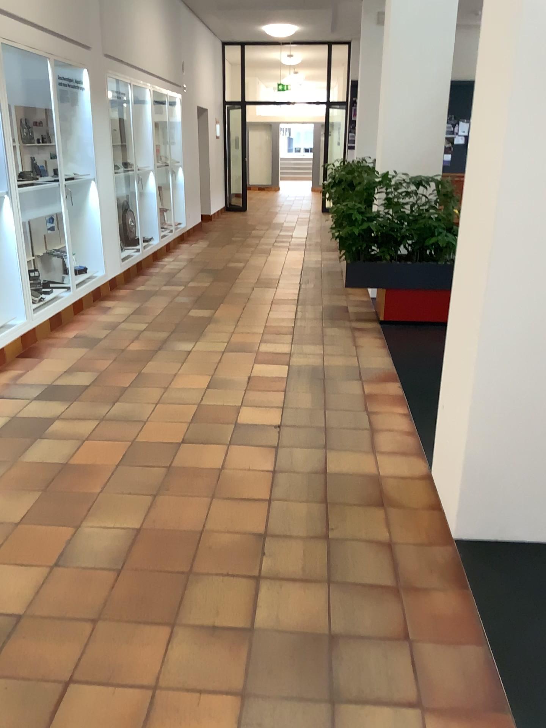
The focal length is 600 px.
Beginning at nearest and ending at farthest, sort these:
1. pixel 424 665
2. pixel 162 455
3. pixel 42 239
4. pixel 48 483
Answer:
pixel 424 665
pixel 48 483
pixel 162 455
pixel 42 239

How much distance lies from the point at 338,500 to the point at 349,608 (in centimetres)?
67

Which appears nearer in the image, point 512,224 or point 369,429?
point 512,224

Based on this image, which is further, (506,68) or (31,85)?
(31,85)

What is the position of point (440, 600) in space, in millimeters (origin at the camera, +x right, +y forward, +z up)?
(592, 2119, -855)

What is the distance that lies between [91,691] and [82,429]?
1.79 m

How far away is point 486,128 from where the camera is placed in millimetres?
2115

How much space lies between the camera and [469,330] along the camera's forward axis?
2.30 meters

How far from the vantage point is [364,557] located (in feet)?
7.61

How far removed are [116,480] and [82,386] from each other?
1289mm

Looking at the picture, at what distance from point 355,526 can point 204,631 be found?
0.82 meters

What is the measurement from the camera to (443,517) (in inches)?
98.3

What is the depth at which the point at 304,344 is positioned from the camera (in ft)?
15.7

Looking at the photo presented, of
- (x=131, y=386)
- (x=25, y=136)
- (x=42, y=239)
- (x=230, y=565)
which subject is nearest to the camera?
(x=230, y=565)

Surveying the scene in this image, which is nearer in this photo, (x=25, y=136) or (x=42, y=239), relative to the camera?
(x=25, y=136)

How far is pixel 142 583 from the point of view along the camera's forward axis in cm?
216

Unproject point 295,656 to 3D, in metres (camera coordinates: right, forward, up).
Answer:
(0.07, 1.86, -0.92)

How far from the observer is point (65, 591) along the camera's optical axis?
211 centimetres

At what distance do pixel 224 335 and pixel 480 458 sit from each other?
300cm

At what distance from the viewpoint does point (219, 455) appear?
3080 mm

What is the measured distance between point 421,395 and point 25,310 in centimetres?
298

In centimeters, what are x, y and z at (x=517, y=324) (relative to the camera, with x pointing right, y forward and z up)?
(83, 205, 11)

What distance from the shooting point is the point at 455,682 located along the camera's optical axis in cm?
178
